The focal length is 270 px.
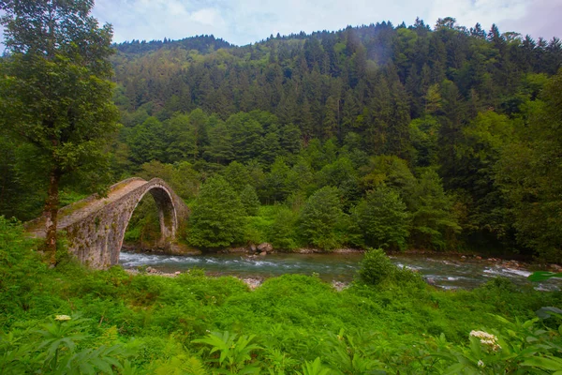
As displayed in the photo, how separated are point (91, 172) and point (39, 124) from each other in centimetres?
194

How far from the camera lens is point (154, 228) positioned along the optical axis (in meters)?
26.6

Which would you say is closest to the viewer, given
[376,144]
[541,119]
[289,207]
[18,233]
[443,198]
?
[18,233]

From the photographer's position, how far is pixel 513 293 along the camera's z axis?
10109 millimetres

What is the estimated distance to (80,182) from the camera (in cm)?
907

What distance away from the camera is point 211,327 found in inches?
202

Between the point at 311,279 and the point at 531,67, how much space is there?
6555cm

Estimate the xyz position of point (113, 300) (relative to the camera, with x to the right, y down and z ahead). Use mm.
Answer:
(-4131, 2789, 6672)

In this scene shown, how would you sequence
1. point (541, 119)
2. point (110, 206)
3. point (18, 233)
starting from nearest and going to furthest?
1. point (18, 233)
2. point (541, 119)
3. point (110, 206)

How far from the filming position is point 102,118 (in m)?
8.84

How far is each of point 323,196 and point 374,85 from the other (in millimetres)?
40139

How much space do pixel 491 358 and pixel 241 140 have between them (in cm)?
5031

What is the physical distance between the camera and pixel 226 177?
1487 inches

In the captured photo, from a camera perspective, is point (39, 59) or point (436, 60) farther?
point (436, 60)

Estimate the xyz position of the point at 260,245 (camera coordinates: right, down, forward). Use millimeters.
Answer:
(-1928, 5516, 25859)

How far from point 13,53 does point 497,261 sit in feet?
109

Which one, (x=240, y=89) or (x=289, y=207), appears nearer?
(x=289, y=207)

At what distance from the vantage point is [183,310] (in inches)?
256

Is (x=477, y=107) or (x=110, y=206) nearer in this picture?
(x=110, y=206)

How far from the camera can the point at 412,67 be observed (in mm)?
63500

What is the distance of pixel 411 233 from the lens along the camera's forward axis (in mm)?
28031

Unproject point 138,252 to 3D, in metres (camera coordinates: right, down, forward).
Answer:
(-12.93, 5.89, 24.45)

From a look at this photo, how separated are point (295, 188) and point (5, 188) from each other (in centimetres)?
2836
